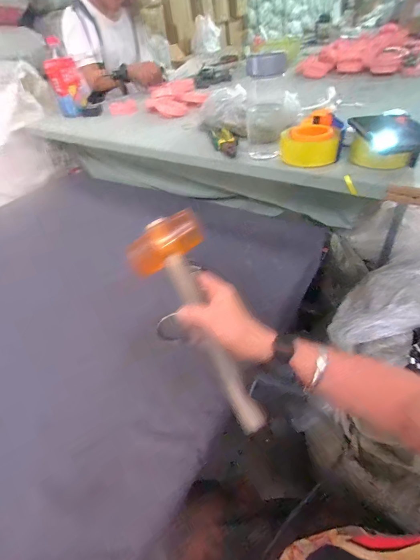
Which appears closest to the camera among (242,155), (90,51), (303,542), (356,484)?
(303,542)

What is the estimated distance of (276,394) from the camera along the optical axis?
35.5 centimetres

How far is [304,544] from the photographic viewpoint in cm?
34.9

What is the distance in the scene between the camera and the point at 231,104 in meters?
0.69

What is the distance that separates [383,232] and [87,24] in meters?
1.37

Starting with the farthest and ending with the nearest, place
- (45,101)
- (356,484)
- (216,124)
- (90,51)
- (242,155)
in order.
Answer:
1. (90,51)
2. (45,101)
3. (216,124)
4. (242,155)
5. (356,484)

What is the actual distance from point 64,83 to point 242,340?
40.69 inches

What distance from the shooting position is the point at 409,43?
1308 millimetres

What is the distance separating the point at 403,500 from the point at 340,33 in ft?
8.27

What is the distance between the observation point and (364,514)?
0.41 metres

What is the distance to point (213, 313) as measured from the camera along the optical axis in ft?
1.26

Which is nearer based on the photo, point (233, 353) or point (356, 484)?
point (233, 353)

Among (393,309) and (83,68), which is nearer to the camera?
(393,309)

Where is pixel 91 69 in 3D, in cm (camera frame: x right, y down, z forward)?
(-49.5, -88.2, 124.0)

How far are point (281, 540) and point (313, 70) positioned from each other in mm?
1514

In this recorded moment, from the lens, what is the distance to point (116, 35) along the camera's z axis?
1.27m

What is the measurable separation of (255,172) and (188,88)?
2.212 ft

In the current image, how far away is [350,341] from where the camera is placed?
47.2 centimetres

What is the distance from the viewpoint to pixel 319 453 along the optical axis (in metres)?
0.45

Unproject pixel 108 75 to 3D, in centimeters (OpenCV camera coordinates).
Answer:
(-43.7, -87.9, 127.5)

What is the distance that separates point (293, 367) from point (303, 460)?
19.1cm

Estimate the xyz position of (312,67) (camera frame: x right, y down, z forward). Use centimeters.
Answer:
(42.7, -88.2, 123.3)

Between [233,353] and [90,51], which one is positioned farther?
[90,51]
